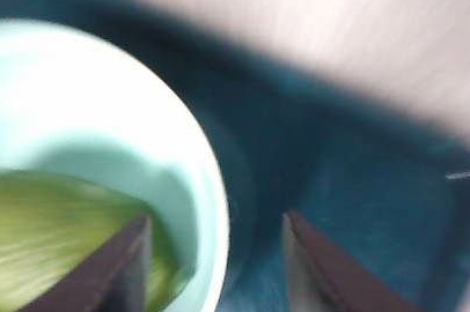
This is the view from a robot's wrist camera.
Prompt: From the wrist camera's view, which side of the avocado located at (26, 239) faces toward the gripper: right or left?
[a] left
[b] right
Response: b

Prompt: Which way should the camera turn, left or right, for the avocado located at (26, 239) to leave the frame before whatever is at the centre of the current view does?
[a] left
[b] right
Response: b

